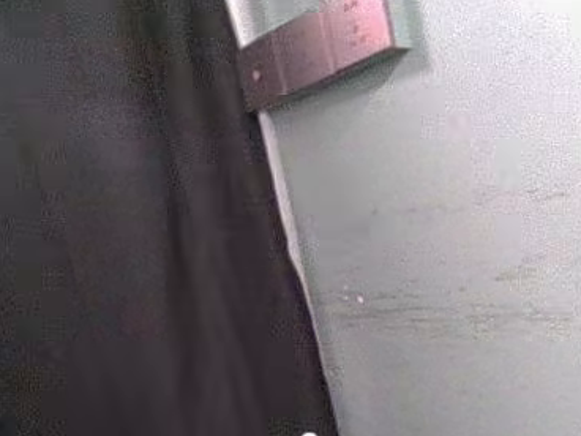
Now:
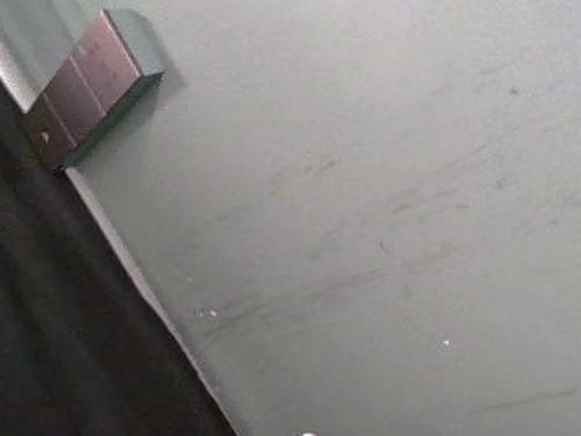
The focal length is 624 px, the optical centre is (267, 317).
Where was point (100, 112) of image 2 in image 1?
[328, 69]
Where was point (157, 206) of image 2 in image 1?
[343, 176]
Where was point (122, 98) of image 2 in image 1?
[360, 61]
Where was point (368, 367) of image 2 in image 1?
[510, 403]
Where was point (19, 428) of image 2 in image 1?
[136, 347]
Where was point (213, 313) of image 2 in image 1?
[360, 299]
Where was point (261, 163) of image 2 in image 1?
[481, 169]
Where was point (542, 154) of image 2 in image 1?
out of view
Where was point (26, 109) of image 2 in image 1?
[243, 45]
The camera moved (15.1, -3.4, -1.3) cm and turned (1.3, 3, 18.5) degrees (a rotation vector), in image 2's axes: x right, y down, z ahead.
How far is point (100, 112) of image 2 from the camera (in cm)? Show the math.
Same point in image 1: (328, 69)
Lens distortion: small
Corrected for the turn = (328, 69) rotated by (-1.3, -3, -18.5) degrees = (217, 84)
Shift in x = 217 - 100 = 117 px
Pixels from centre = 217 - 267 = -50 px
Depth = (focal length * move right - pixels from centre * move ahead) / shift = (624 * 15.1 - (-50) * (-1.3)) / 117 = (9422.4 - 65) / 117 = 9357.4 / 117 = 80.0 cm
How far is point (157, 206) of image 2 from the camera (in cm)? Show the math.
Same point in image 1: (343, 176)
Lens distortion: small
Corrected for the turn = (343, 176) rotated by (-1.3, -3, -18.5) degrees = (264, 180)
Shift in x = 264 - 157 = 107 px
Pixels from centre = 264 - 267 = -3 px
Depth = (focal length * move right - pixels from centre * move ahead) / shift = (624 * 15.1 - (-3) * (-1.3)) / 107 = (9422.4 - 3.9) / 107 = 9418.5 / 107 = 88.0 cm
